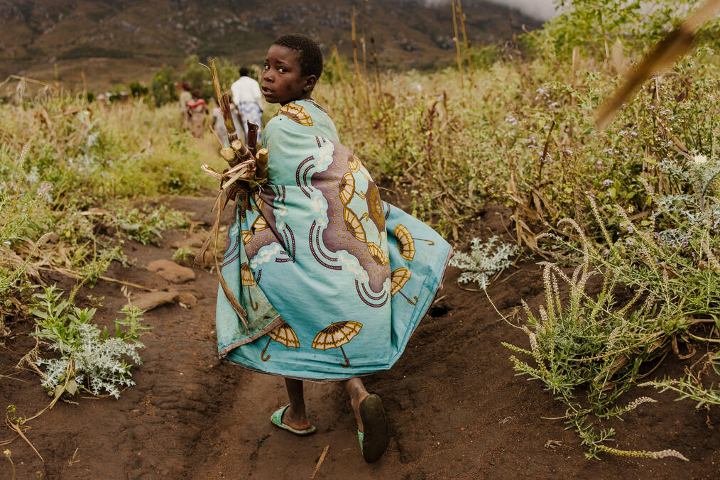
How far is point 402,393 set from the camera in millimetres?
2612

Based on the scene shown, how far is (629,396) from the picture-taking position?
1.85 m

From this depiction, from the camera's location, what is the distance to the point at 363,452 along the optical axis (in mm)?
2107

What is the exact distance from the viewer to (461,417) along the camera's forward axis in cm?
225

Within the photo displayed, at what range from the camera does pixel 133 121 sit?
26.0ft

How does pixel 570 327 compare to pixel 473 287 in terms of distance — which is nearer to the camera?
pixel 570 327

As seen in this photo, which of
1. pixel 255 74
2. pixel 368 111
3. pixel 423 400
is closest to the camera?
pixel 423 400

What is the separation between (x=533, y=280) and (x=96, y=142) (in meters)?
4.37

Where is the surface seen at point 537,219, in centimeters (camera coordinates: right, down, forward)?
(101, -11, 302)

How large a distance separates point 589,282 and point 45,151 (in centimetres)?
412

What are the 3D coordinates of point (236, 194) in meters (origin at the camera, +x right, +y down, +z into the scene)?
(-0.54, -0.20, 2.23)

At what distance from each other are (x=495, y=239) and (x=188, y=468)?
217 centimetres

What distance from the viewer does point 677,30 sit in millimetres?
364

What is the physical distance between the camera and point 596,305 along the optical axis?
191 cm

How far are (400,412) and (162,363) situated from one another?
1301 mm

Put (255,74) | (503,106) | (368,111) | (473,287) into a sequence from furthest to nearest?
1. (255,74)
2. (368,111)
3. (503,106)
4. (473,287)

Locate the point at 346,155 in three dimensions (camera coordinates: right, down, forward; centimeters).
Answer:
(-6, -36, 224)

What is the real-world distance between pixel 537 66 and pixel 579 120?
2.72 metres

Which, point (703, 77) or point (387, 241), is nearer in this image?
point (387, 241)

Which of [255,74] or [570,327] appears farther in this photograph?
[255,74]

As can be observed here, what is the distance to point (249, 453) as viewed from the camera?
2.42m

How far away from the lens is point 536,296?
8.79 feet

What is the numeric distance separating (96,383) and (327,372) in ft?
3.70
